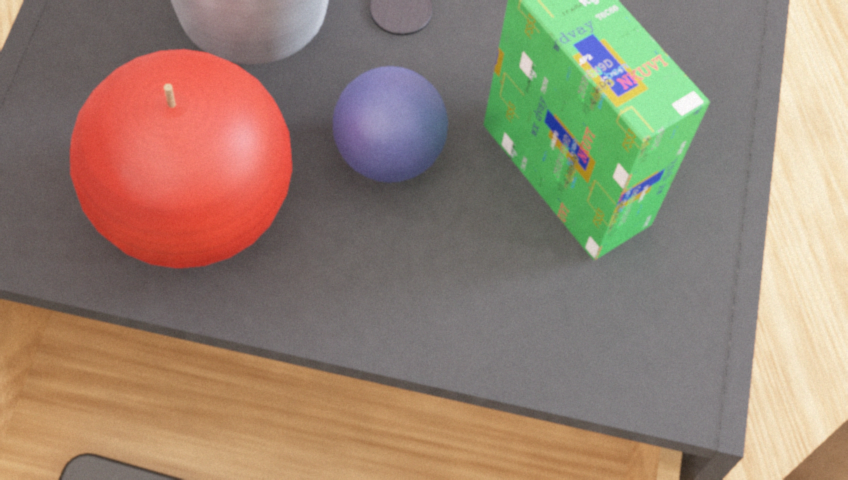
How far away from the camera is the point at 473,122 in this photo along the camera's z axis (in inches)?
19.90

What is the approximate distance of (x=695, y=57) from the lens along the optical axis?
52.6 centimetres

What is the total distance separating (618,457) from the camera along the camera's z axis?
0.550 meters

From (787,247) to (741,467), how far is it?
0.445 feet

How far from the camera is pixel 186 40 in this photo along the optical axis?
0.514 metres

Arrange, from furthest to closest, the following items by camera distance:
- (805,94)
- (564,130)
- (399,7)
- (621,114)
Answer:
1. (805,94)
2. (399,7)
3. (564,130)
4. (621,114)

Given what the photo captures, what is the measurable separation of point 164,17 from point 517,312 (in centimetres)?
18.7

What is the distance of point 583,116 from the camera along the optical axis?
0.430 m

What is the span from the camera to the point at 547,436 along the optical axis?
1.813ft

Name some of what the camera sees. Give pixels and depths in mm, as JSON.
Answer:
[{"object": "ball", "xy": [390, 124], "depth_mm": 456}]

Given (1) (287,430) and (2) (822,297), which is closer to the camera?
(1) (287,430)

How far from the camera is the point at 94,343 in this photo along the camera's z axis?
1.833ft

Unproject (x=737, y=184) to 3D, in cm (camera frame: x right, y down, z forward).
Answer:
(12.1, -2.1, 50.0)

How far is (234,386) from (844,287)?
36.1 centimetres

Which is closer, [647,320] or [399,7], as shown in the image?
[647,320]

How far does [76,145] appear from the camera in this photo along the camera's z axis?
1.410ft

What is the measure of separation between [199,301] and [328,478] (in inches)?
4.53

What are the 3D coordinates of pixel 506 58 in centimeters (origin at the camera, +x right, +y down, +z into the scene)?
(2.9, -6.4, 45.7)
